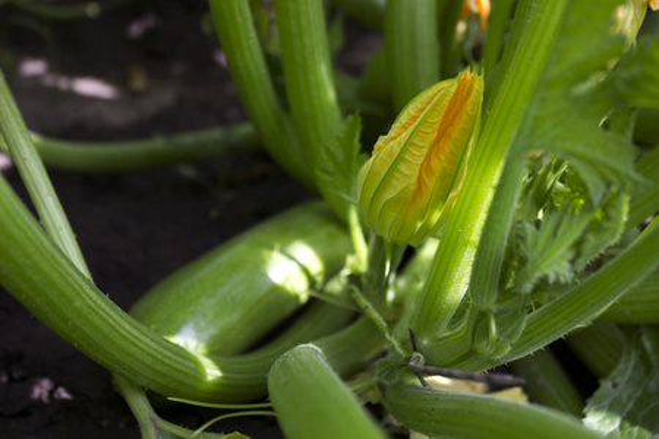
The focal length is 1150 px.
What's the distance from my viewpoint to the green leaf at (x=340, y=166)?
About 0.65 meters
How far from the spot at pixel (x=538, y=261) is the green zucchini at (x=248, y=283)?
About 0.25 meters
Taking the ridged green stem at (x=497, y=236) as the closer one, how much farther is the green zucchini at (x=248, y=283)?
About 0.19 meters
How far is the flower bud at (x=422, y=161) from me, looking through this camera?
About 0.57 meters
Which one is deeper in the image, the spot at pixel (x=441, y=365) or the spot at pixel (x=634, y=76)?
The spot at pixel (x=441, y=365)
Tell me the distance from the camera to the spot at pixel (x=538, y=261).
About 0.50 meters
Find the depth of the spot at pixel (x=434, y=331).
About 0.58 meters
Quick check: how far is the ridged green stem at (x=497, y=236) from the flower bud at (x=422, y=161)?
About 0.07 meters
